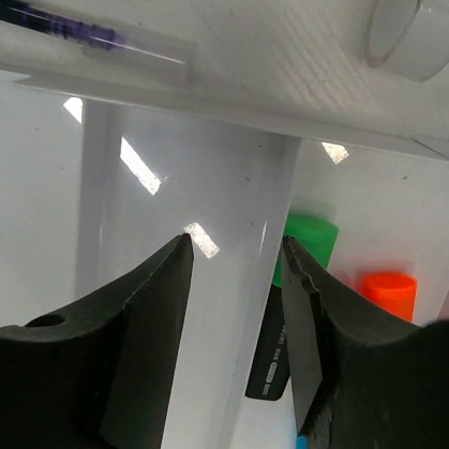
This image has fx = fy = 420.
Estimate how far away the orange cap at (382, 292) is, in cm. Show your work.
True size ≈ 2.6 cm
Endpoints: (361, 289), (415, 298)
Size in the image = √((415 − 361)² + (298 − 289)²) = 55 px
Depth = focal length × true size ÷ size in the image = 420 × 2.6 ÷ 55 = 19.9 cm
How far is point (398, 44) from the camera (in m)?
0.14
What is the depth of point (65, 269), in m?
0.20
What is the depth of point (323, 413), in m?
0.07
